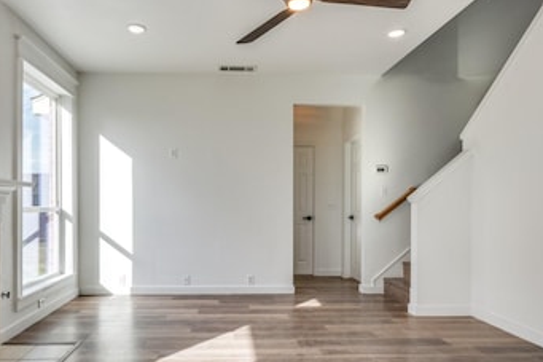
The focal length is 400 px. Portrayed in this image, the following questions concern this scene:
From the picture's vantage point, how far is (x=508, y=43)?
15.9 feet

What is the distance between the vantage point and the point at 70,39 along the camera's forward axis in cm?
383

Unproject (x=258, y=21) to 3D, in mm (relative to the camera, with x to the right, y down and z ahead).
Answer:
(-136, -1363, 3573)

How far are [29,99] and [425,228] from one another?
4.15 m

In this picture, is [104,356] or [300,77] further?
[300,77]

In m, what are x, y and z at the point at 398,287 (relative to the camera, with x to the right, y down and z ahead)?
(1.43, 1.24, 4.68)

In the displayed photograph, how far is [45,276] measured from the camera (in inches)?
159

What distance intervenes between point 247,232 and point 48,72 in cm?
280

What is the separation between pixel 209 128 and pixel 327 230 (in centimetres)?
268

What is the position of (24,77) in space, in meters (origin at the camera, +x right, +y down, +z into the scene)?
(-2.36, -0.97, 3.69)

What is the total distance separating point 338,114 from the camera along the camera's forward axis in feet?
21.8

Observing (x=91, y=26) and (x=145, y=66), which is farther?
(x=145, y=66)

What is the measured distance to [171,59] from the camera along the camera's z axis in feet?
14.6

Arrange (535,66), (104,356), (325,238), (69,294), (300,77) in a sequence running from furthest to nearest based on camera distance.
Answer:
(325,238) > (300,77) > (69,294) > (535,66) > (104,356)

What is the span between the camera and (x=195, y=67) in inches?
187

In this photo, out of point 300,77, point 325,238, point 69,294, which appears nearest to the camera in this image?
point 69,294

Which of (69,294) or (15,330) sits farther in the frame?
(69,294)

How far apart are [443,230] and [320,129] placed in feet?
9.62

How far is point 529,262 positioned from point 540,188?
61 centimetres

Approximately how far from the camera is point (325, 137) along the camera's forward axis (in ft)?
21.7

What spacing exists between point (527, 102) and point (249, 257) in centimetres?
321

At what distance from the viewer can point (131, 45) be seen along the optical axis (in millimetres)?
4005

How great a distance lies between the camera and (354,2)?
273 cm
